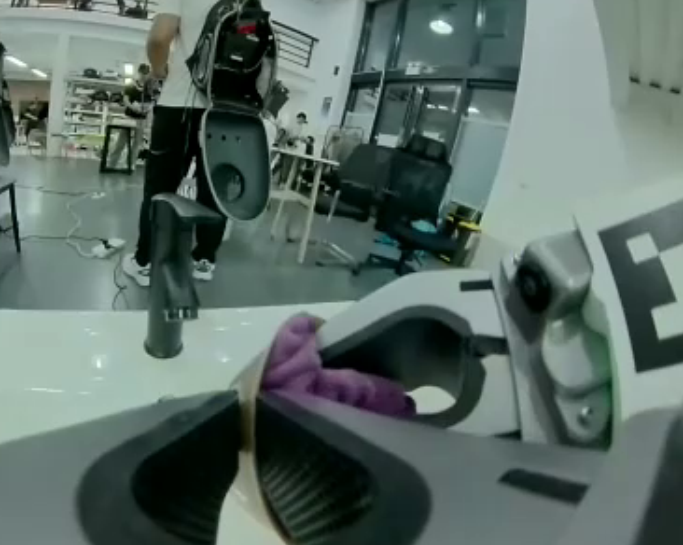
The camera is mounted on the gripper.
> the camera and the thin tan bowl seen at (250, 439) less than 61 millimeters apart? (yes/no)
No.
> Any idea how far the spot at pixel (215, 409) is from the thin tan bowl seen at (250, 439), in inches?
About 0.9 inches, straight-line.
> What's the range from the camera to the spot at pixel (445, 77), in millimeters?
Maybe 3704 millimeters.
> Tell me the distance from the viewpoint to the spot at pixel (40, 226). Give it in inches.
It's roughly 39.1 inches from the lens.
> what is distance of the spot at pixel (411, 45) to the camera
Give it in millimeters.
4016 millimeters from the camera.
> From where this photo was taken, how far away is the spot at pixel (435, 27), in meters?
3.677 meters or so.
